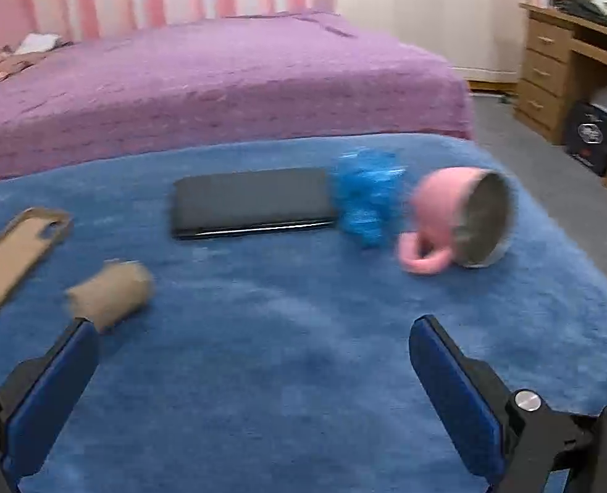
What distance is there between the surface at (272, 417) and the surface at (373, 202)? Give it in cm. Just about 18.8 cm.
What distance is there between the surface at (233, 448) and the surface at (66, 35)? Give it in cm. Just about 310.6 cm.
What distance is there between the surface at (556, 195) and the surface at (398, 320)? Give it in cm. Just about 152.8 cm.
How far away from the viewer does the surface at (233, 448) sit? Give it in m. 0.186 m, roughly.
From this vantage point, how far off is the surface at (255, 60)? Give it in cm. Approximately 96.1 cm.
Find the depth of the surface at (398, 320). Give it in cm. 25.9 cm from the camera.
